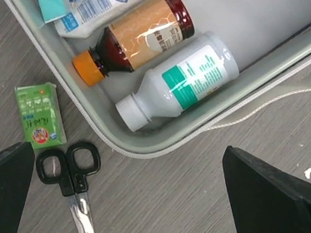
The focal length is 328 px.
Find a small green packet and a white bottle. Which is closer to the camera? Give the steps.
Small green packet: at (38, 115), depth: about 29.5 cm
White bottle: at (182, 77), depth: about 25.3 cm
Comparison: 25.3 < 29.5
Answer: white bottle
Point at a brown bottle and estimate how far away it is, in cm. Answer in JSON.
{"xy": [140, 36], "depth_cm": 25.4}
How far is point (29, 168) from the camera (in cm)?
14.7
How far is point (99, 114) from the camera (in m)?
0.237
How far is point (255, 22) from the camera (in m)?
0.289
